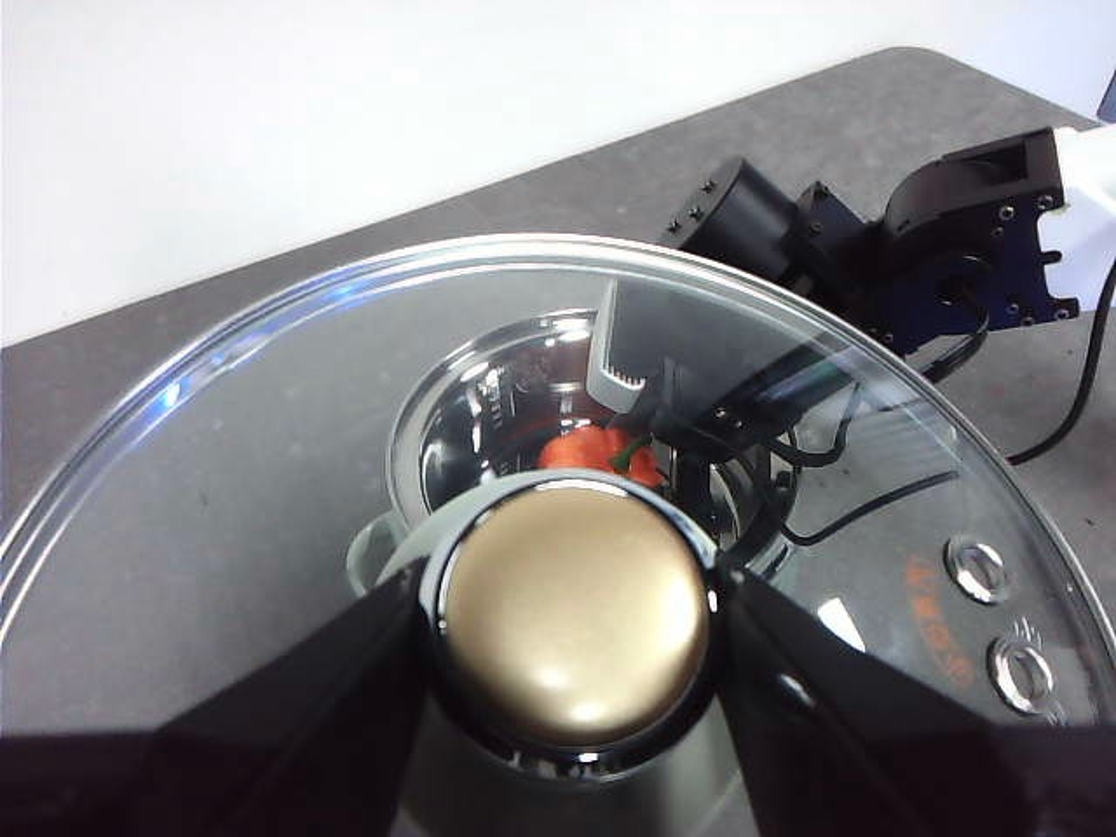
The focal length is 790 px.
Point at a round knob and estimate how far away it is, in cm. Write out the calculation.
Position in the image: (576, 611)
Edge pixels: (525, 491), (626, 734)
Span in pixels = sqrt((626 - 525)^2 + (734 - 491)^2) = 263 px
Real span ≈ 3.6 cm
Distance from the camera = focal length * real span / span in pixels = 790 * 3.6 / 263 = 10.8 cm
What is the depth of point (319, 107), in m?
0.767
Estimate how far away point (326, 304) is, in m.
0.212
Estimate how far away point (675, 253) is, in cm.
23.5
